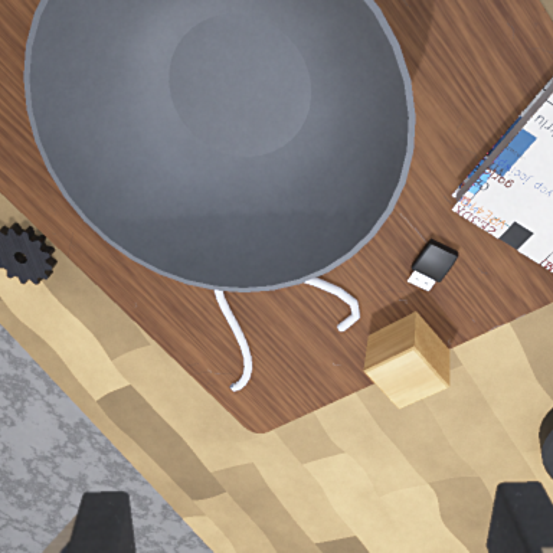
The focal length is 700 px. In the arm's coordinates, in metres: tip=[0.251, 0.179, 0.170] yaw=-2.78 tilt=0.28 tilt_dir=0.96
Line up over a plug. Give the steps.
Plug: at (432, 264)
Spot straight below the gripper: (394, 69)
Error right in the picture ≈ 0.034 m
Error up in the picture ≈ -0.128 m
Picture right, in the arm's axes = (cos(yaw), sin(yaw)) = (cos(-2.78), sin(-2.78)) = (-0.935, -0.354)
Picture up, in the arm's axes = (-sin(yaw), cos(yaw)) = (0.354, -0.935)
Move = error right * picture right + error up * picture up = 0.034 * (-0.935, -0.354) + (-0.128) * (0.354, -0.935) = (-0.077, 0.108) m
Target = tip + move = (0.251, 0.179) + (-0.077, 0.108) = (0.174, 0.287) m
Distance to move = sqrt((-0.077)^2 + 0.108^2) = 0.133 m
Already lined up (within 0.02 m)? 0.133 >= 0.02, so no
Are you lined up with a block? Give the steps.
Block: at (408, 360)
Spot straight below the gripper: (394, 69)
Error right in the picture ≈ 0.027 m
Error up in the picture ≈ -0.179 m
Picture right, in the arm's axes = (cos(yaw), sin(yaw)) = (cos(-2.78), sin(-2.78)) = (-0.935, -0.354)
Picture up, in the arm's axes = (-sin(yaw), cos(yaw)) = (0.354, -0.935)
Move = error right * picture right + error up * picture up = 0.027 * (-0.935, -0.354) + (-0.179) * (0.354, -0.935) = (-0.089, 0.158) m
Target = tip + move = (0.251, 0.179) + (-0.089, 0.158) = (0.162, 0.337) m
Distance to move = sqrt((-0.089)^2 + 0.158^2) = 0.181 m
Lined up (within 0.02 m)? 0.181 >= 0.02, so no
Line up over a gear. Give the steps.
Gear: at (28, 245)
Spot straight below the gripper: (394, 69)
Error right in the picture ≈ -0.231 m
Error up in the picture ≈ -0.150 m
Picture right, in the arm's axes = (cos(yaw), sin(yaw)) = (cos(-2.78), sin(-2.78)) = (-0.935, -0.354)
Picture up, in the arm's axes = (-sin(yaw), cos(yaw)) = (0.354, -0.935)
Move = error right * picture right + error up * picture up = -0.231 * (-0.935, -0.354) + (-0.150) * (0.354, -0.935) = (0.163, 0.222) m
Target = tip + move = (0.251, 0.179) + (0.163, 0.222) = (0.414, 0.401) m
Distance to move = sqrt(0.163^2 + 0.222^2) = 0.275 m
Already lined up (within 0.02 m)? 0.275 >= 0.02, so no
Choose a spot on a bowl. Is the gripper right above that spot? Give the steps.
Bowl: at (223, 130)
Spot straight below the gripper: (394, 69)
Error right in the picture ≈ -0.092 m
Error up in the picture ≈ -0.056 m
Picture right, in the arm's axes = (cos(yaw), sin(yaw)) = (cos(-2.78), sin(-2.78)) = (-0.935, -0.354)
Picture up, in the arm's axes = (-sin(yaw), cos(yaw)) = (0.354, -0.935)
Move = error right * picture right + error up * picture up = -0.092 * (-0.935, -0.354) + (-0.056) * (0.354, -0.935) = (0.066, 0.085) m
Target = tip + move = (0.251, 0.179) + (0.066, 0.085) = (0.317, 0.264) m
Distance to move = sqrt(0.066^2 + 0.085^2) = 0.108 m
Lined up (within 0.02 m)? 0.108 >= 0.02, so no
